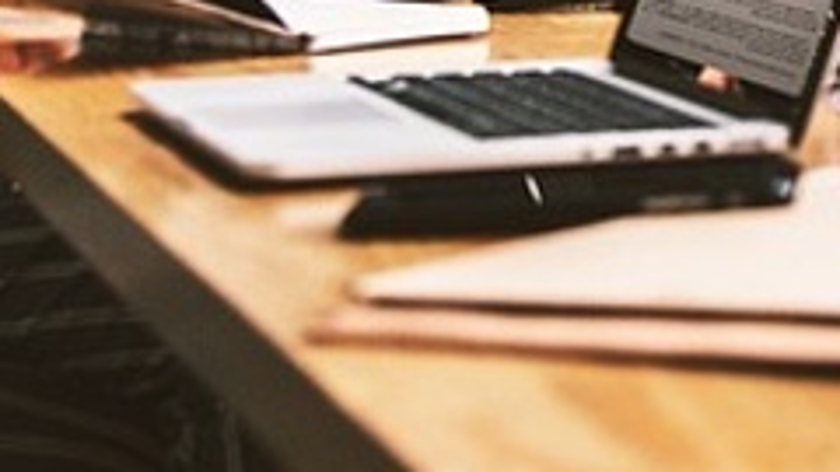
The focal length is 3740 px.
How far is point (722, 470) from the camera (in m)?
1.31
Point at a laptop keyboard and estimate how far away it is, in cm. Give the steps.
Position in the image: (530, 103)
Endpoints: (362, 85), (705, 120)
Size in the image = sqrt((705 - 362)^2 + (120 - 85)^2) = 345 px
Physical size ≈ 16.5 cm
Depth = focal length * physical size / size in the image = 3740 * 16.5 / 345 = 178.9 cm
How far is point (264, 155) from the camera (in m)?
1.68
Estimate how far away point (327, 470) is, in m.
1.38
